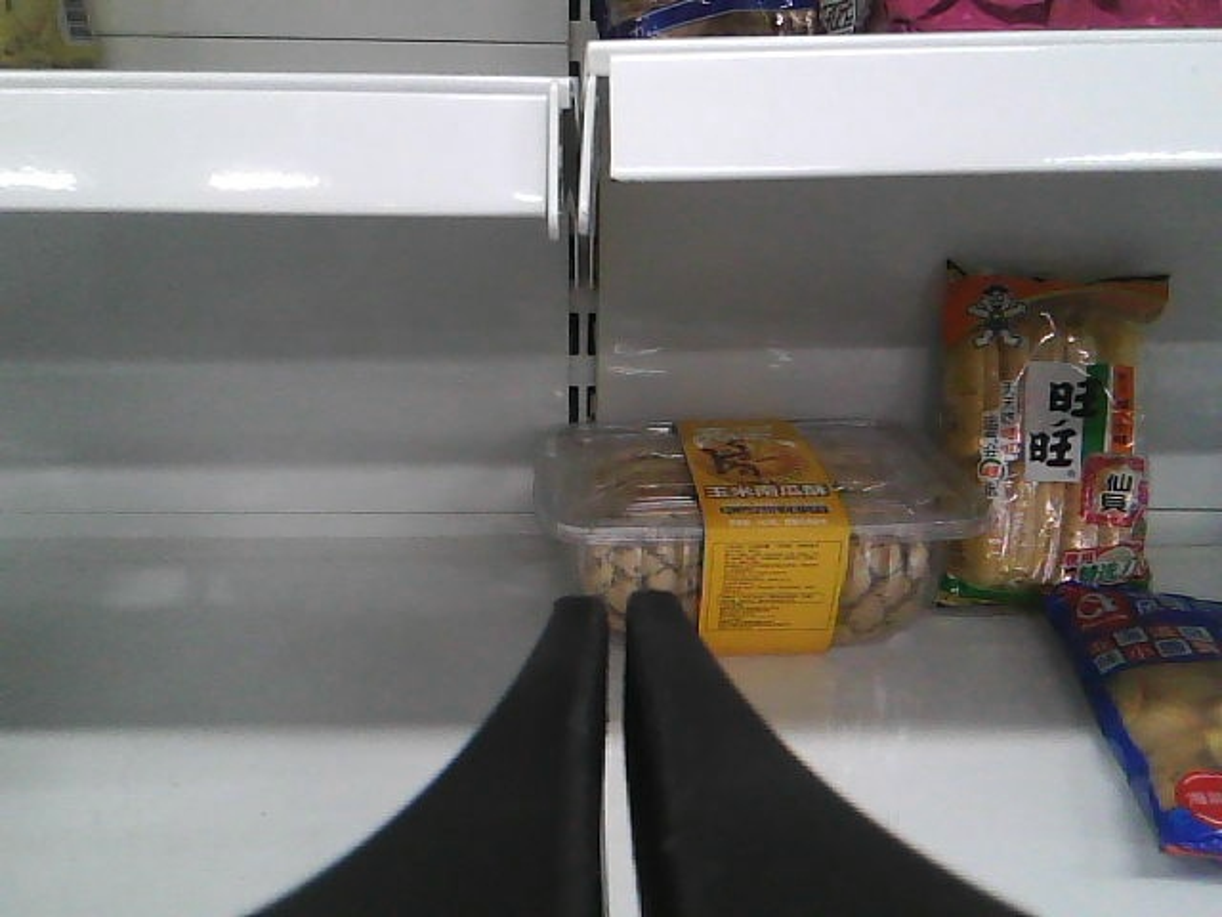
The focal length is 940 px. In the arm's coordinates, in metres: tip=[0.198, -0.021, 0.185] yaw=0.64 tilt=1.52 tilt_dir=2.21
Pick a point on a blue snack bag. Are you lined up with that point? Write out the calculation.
Blue snack bag: pixel (1142, 648)
Where the gripper would land if it went straight down: below the image
Error right in the image ≈ 0.262 m
Error up in the image ≈ 0.278 m
Image right, in the arm's axes = (cos(yaw), sin(yaw)) = (cos(0.64), sin(0.64)) = (0.802, 0.597)
Image up, in the arm's axes = (-sin(yaw), cos(yaw)) = (-0.597, 0.802)
Move = error right × image right + error up × image up = 0.262 × (0.802, 0.597) + 0.278 × (-0.597, 0.802) = (0.044, 0.379) m
Goal = tip + move = (0.198, -0.021) + (0.044, 0.379) = (0.242, 0.358) m
Distance to move = √(0.044² + 0.379²) = 0.382 m
Lined up (within 0.02 m)? 0.382 ≥ 0.02, so no
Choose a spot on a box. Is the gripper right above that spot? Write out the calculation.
Box: pixel (613, 486)
Where the gripper would land if it went straight down: below the image
Error right in the image ≈ 0.006 m
Error up in the image ≈ 0.358 m
Image right, in the arm's axes = (cos(yaw), sin(yaw)) = (cos(0.64), sin(0.64)) = (0.802, 0.597)
Image up, in the arm's axes = (-sin(yaw), cos(yaw)) = (-0.597, 0.802)
Move = error right × image right + error up × image up = 0.006 × (0.802, 0.597) + 0.358 × (-0.597, 0.802) = (-0.209, 0.291) m
Goal = tip + move = (0.198, -0.021) + (-0.209, 0.291) = (-0.011, 0.270) m
Distance to move = √((-0.209)² + 0.291²) = 0.358 m
Lined up (within 0.02 m)? 0.358 ≥ 0.02, so no
